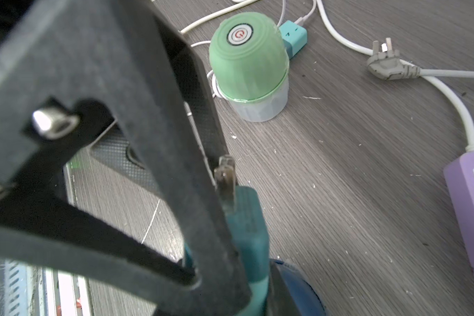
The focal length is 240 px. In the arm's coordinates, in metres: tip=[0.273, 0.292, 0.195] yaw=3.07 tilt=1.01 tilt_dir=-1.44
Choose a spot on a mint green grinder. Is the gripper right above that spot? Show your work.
Mint green grinder: pixel (248, 61)
Spot straight below the gripper: (235, 272)
Offset right in the image ≈ -0.006 m, after correcting for the viewing angle (in raw pixels, the point is right of the landing spot)
Offset up in the image ≈ 0.173 m
Image right, in the arm's axes = (cos(yaw), sin(yaw)) = (cos(3.07), sin(3.07)) = (-0.997, 0.072)
Image up, in the arm's axes = (-sin(yaw), cos(yaw)) = (-0.072, -0.997)
Move = offset right × image right + offset up × image up = -0.006 × (-0.997, 0.072) + 0.173 × (-0.072, -0.997) = (-0.006, -0.173) m
Target = tip + move = (0.273, 0.292) + (-0.006, -0.173) = (0.267, 0.119) m
Distance to move = √((-0.006)² + (-0.173)²) = 0.173 m
Lined up (within 0.02 m)? 0.173 ≥ 0.02, so no
